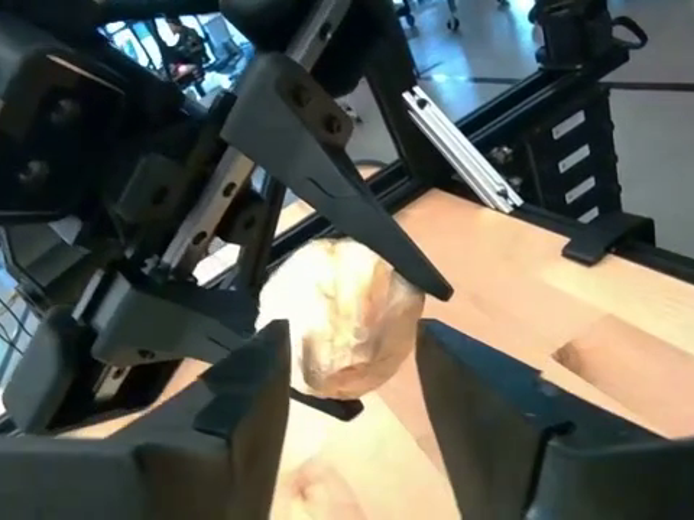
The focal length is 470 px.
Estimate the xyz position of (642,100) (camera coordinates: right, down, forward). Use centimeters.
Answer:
(116.5, -63.2, 192.4)

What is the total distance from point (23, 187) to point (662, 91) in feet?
7.649

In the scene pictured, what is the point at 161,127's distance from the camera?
14.0cm

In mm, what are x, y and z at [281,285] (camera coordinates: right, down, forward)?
(-19, 7, 131)

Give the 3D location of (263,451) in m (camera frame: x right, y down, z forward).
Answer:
(-0.012, 0.028, 0.067)

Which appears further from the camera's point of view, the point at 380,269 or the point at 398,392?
the point at 398,392

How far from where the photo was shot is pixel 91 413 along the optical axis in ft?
0.522

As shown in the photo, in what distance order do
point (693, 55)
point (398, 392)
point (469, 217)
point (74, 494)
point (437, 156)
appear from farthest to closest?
point (693, 55) > point (437, 156) > point (469, 217) > point (398, 392) > point (74, 494)

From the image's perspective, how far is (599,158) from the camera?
563 mm

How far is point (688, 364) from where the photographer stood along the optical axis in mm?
248

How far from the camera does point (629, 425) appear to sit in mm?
63

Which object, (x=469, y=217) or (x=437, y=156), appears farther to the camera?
(x=437, y=156)

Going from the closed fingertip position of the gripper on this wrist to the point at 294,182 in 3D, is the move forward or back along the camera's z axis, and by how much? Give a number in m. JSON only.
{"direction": "forward", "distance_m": 0.025}

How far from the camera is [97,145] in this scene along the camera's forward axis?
5.18 inches

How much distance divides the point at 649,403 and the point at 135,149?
0.853 ft

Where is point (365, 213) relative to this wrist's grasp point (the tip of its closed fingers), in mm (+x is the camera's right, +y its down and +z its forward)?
(2, -33, 21)

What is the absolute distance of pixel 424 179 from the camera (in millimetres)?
501

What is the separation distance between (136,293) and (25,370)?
0.166 feet

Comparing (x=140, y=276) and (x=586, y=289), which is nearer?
(x=140, y=276)

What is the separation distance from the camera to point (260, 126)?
0.130 meters

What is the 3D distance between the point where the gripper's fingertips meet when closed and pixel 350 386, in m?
0.015

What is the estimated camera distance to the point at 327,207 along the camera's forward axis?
0.437ft

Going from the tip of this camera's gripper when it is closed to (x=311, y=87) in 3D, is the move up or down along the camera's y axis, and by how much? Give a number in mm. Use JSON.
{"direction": "up", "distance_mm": 71}

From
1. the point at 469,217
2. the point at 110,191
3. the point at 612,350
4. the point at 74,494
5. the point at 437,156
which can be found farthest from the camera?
the point at 437,156

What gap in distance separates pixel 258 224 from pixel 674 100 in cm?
215.3

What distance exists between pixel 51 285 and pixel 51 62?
0.287 m

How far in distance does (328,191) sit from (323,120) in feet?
0.093
